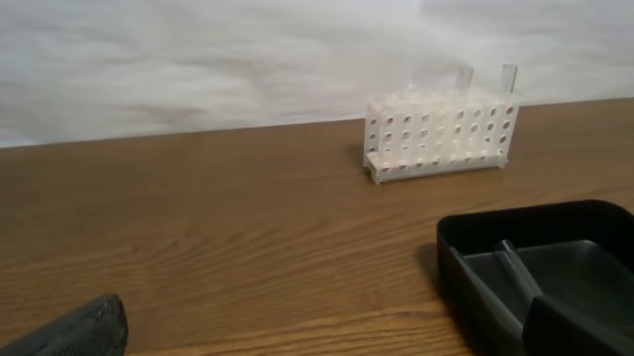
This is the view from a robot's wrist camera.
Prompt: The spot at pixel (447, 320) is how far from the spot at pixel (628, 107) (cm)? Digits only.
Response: 64.1

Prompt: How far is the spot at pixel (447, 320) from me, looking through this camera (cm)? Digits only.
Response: 31.5

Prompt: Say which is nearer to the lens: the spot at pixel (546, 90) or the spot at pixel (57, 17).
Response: spot at pixel (57, 17)

